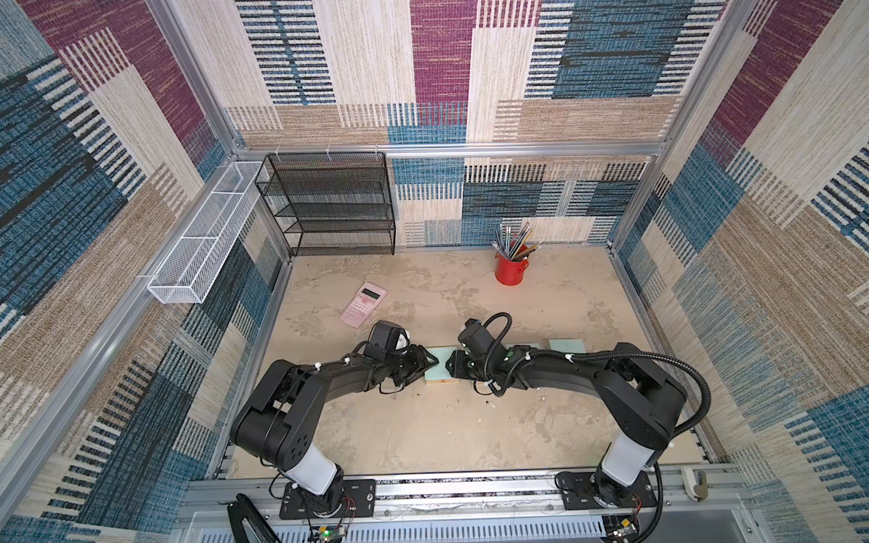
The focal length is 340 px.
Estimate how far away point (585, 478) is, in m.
0.766
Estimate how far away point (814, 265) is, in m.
0.602
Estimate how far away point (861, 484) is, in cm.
55.0
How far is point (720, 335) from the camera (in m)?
0.813
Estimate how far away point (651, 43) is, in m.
0.778
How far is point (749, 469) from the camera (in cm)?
75.1
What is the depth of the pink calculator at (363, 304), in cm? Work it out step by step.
Opposite edges: (348, 324), (378, 285)
Real span ≈ 15.7 cm
Apparent span = √((378 − 348)² + (324 − 285)²) = 49 px
Distance from the camera = focal length × real span ÷ apparent span = 340 × 15.7 ÷ 49 = 108.9 cm
